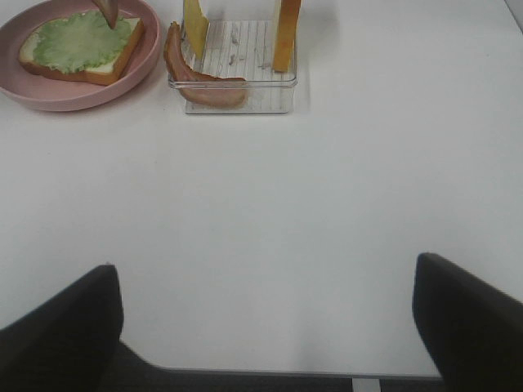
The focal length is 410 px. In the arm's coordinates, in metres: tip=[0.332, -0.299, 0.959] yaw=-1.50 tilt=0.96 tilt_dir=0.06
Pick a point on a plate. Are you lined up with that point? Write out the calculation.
Plate: pixel (38, 93)
Going straight down, the gripper lands at: (249, 389)
Error right in the image ≈ -0.238 m
Error up in the image ≈ 0.302 m
Image right, in the arm's axes = (cos(yaw), sin(yaw)) = (cos(-1.50), sin(-1.50)) = (0.071, -0.997)
Image up, in the arm's axes = (-sin(yaw), cos(yaw)) = (0.997, 0.071)
Move = error right × image right + error up × image up = -0.238 × (0.071, -0.997) + 0.302 × (0.997, 0.071) = (0.284, 0.259) m
Target = tip + move = (0.332, -0.299) + (0.284, 0.259) = (0.616, -0.040) m
Length of the move = √(0.284² + 0.259²) = 0.384 m
Lined up (within 0.02 m)? 0.384 ≥ 0.02, so no
